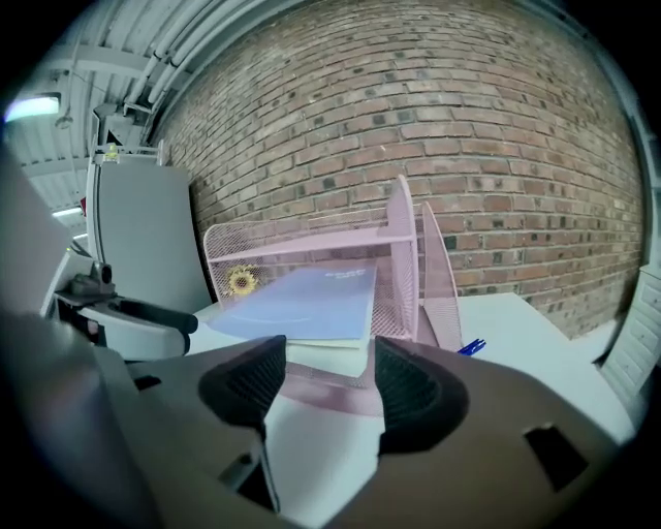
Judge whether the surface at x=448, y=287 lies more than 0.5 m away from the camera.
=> no
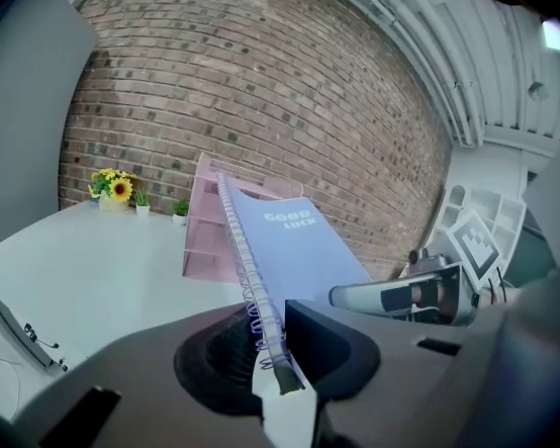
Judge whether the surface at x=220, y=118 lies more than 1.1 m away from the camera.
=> no
